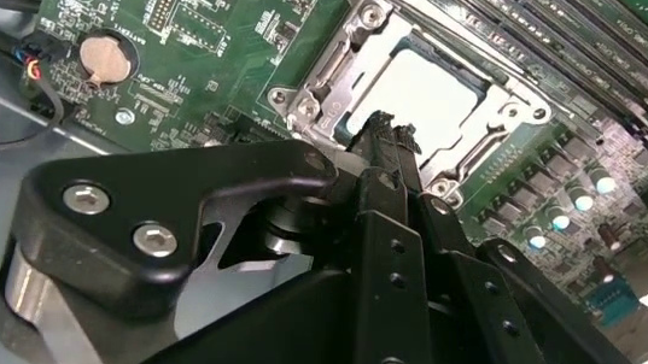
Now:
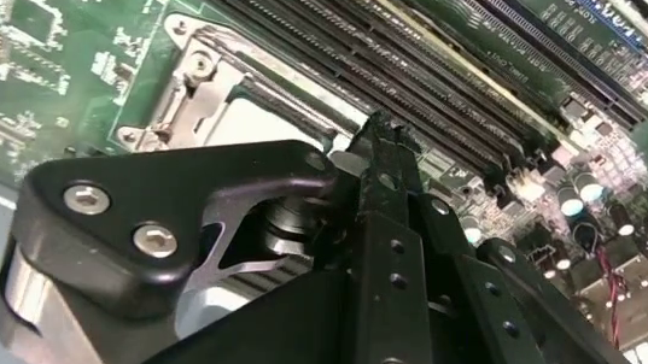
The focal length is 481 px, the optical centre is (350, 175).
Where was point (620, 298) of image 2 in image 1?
out of view
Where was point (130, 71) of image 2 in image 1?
[293, 29]
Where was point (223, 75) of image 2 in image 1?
[393, 27]
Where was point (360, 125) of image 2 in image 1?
[510, 77]
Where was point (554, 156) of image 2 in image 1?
out of view
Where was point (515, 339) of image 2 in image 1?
on the gripper
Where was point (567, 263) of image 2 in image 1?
out of view
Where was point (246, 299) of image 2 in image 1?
hidden
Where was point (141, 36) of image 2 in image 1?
out of view
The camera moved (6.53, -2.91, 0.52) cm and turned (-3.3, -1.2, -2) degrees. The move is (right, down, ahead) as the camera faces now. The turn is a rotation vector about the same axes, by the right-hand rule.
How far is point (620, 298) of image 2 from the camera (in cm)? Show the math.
In image 1: out of view, so can't triangulate
Estimated depth ≈ 20.5 cm
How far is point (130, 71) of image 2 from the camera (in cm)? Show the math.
In image 1: (293, 29)
Lens distortion: small
With the camera's turn undone = (293, 29) rotated by (3.3, 1.2, 2) degrees = (308, -3)
Shift in x = 308 − 130 = 178 px
Pixels from centre = 308 − 350 = -42 px
Depth = (focal length × move right − pixels from centre × move ahead) / shift = (481 × 6.53 − (-42) × 0.52) / 178 = (3140.93 − (-21.84)) / 178 = 3162.77 / 178 = 17.8 cm
